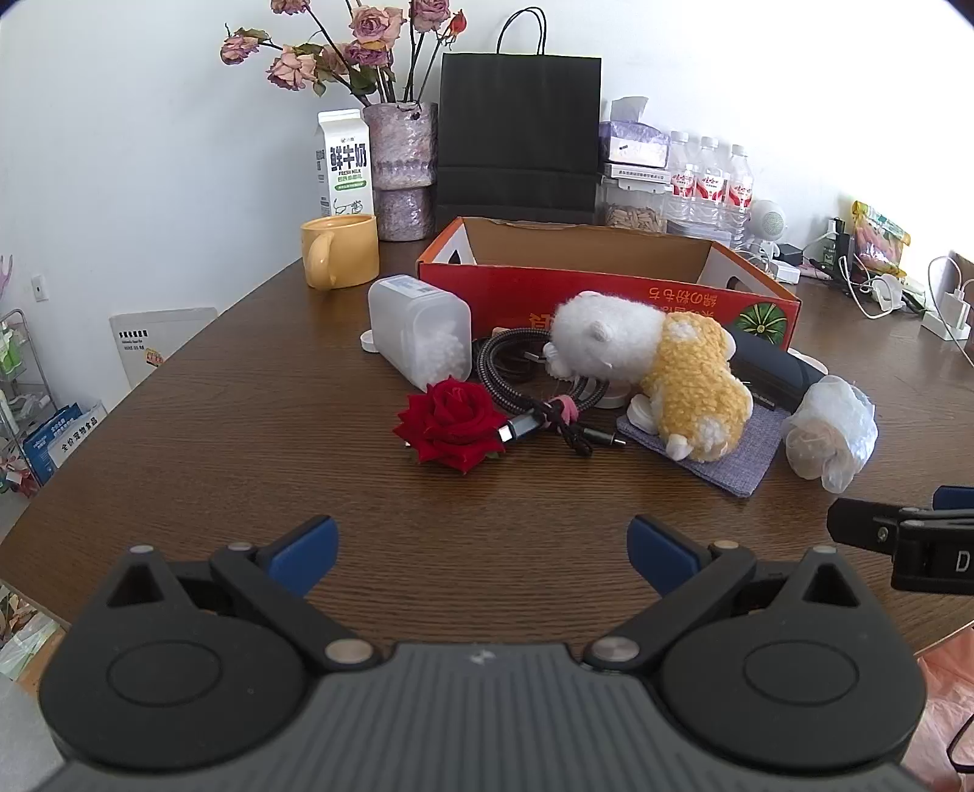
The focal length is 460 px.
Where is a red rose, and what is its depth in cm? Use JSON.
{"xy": [451, 421], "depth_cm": 24.1}
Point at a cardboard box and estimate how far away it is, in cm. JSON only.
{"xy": [512, 273], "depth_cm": 33.4}
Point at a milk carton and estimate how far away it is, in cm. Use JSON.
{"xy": [343, 155], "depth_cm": 59.5}
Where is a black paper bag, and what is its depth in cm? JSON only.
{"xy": [518, 119], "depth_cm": 61.0}
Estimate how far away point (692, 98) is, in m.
0.633
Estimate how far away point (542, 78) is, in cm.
57.1
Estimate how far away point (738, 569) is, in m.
0.079
